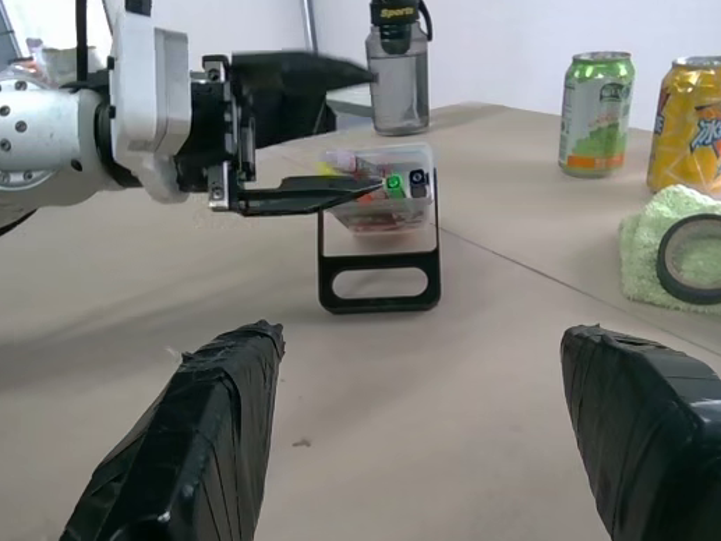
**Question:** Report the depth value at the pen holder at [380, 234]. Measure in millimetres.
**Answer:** About 350 millimetres.

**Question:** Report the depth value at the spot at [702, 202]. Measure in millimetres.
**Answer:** About 354 millimetres.

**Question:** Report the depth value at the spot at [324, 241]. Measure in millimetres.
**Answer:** About 351 millimetres.

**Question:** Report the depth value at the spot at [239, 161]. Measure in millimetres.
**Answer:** About 278 millimetres.

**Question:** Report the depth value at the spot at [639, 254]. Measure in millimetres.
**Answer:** About 326 millimetres.

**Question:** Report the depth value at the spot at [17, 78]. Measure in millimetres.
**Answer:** About 268 millimetres.

